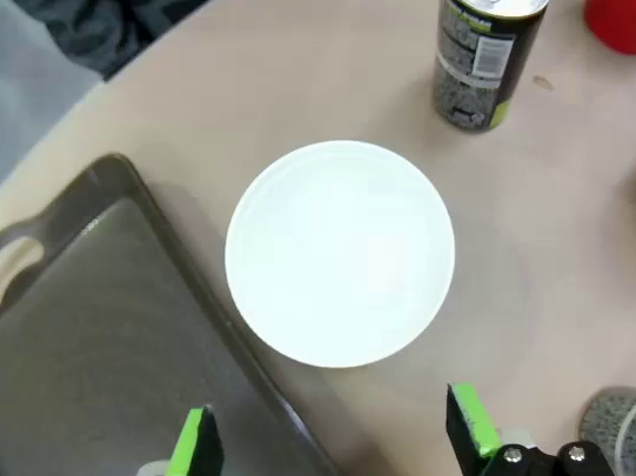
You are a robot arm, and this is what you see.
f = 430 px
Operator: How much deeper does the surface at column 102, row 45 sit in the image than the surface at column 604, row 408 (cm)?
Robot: 17.9cm.
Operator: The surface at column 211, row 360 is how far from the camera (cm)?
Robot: 24.5cm.
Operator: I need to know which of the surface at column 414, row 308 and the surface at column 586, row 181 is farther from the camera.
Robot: The surface at column 586, row 181.
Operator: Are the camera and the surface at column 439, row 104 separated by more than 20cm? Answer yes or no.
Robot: Yes.
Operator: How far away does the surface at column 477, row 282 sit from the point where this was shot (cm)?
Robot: 23.6cm.
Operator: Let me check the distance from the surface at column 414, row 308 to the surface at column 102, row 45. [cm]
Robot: 38.9cm.
